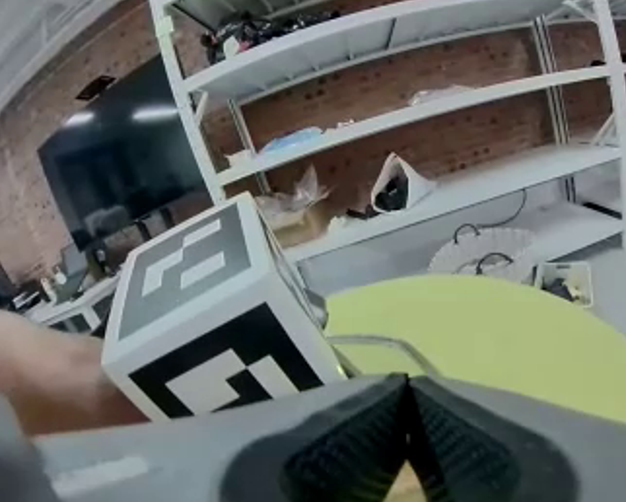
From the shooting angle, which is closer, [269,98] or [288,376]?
[288,376]

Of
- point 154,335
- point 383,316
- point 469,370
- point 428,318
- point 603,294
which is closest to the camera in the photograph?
point 154,335

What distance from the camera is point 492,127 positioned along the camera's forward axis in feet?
5.14

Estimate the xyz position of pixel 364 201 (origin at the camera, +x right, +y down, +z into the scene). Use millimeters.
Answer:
(326, -322, 1877)

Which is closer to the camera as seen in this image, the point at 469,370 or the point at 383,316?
the point at 469,370

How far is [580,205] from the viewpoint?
1.44 m

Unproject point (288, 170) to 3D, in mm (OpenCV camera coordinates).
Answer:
(-165, -507, 1872)

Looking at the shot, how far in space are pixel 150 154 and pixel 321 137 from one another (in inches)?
38.21

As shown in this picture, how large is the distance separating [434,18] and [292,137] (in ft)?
2.82

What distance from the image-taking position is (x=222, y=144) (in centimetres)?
185.2

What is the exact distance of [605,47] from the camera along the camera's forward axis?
74.5 cm

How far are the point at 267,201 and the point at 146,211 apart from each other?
31.06 inches

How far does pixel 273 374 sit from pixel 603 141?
1.96 meters

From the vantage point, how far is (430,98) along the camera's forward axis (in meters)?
1.13

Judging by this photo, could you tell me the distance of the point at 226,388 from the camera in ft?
0.32

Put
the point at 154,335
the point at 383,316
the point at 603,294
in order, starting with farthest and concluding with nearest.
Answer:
the point at 603,294 > the point at 383,316 > the point at 154,335

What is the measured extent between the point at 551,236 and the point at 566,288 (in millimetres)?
438

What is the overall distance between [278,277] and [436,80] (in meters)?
1.94

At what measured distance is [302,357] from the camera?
10.0 centimetres

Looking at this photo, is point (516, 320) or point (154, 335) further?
point (516, 320)

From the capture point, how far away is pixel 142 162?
1.54 metres

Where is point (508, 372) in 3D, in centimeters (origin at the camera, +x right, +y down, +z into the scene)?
(18.0, 12.4, 23.2)

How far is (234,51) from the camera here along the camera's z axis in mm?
1139
